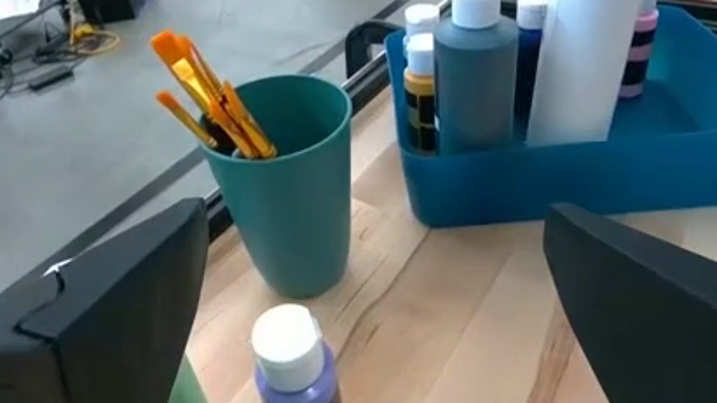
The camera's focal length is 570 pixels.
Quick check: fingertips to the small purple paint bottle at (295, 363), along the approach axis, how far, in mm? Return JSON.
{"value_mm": 72}
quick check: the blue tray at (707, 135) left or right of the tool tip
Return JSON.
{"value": "right"}
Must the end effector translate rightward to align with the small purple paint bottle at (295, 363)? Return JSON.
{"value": false}
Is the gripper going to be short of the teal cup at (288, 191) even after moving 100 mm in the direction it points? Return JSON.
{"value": true}
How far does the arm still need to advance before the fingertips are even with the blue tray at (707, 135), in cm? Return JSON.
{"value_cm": 21.9}
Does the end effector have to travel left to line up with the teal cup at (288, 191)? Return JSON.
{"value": true}
